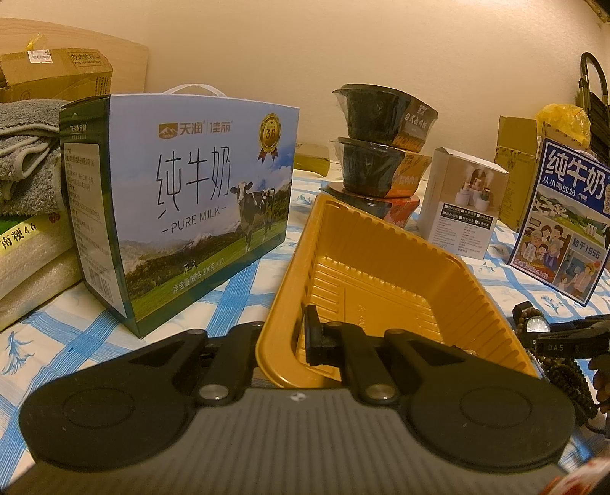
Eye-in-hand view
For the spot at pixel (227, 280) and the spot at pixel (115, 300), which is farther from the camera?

the spot at pixel (227, 280)

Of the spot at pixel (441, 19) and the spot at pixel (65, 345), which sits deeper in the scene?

the spot at pixel (441, 19)

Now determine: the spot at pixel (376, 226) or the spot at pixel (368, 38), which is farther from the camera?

the spot at pixel (368, 38)

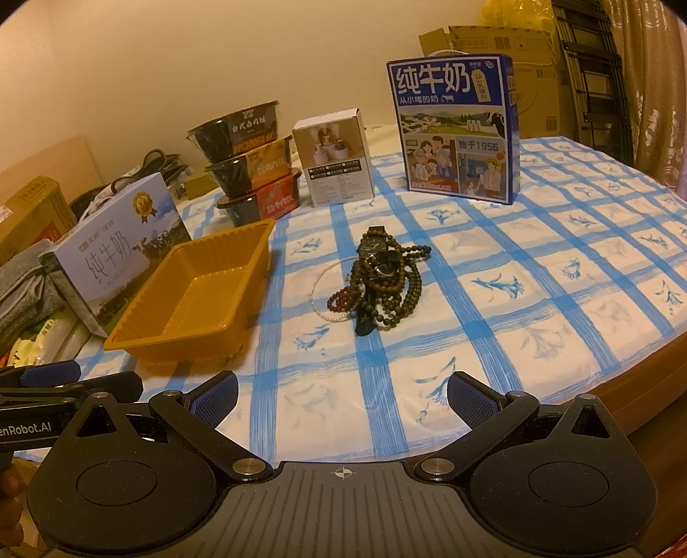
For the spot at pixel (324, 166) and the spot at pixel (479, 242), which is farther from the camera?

the spot at pixel (324, 166)

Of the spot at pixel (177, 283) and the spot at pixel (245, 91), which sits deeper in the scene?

the spot at pixel (245, 91)

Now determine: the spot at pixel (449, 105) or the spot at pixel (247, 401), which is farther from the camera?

the spot at pixel (449, 105)

